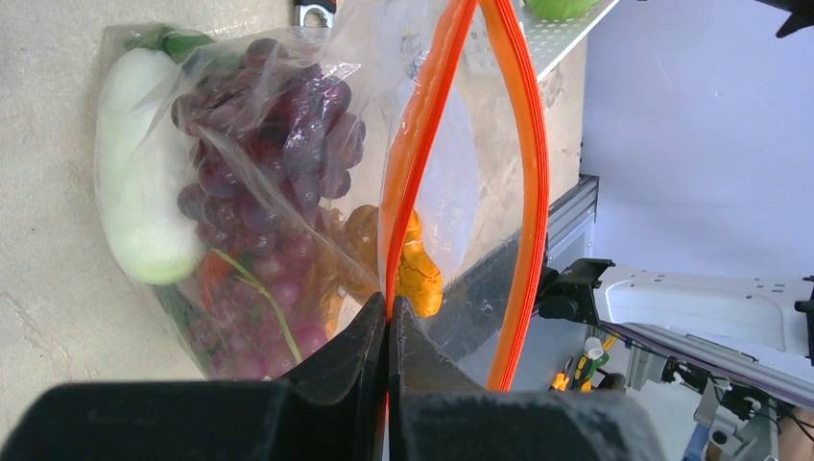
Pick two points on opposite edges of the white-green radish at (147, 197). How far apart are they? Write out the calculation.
Real span ≈ 13.4 cm
Edge pixels: (133, 49), (156, 283)
Span in the image = √((156 - 133)² + (283 - 49)²) = 235 px
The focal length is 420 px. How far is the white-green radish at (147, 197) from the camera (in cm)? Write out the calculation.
Distance = focal length × real span / span in the image = 420 × 13.4 / 235 = 23.9 cm
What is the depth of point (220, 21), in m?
0.28
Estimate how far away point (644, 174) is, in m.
0.72
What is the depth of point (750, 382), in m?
0.73
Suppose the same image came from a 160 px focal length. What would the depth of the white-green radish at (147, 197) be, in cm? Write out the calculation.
Distance = focal length × real span / span in the image = 160 × 13.4 / 235 = 9.1 cm
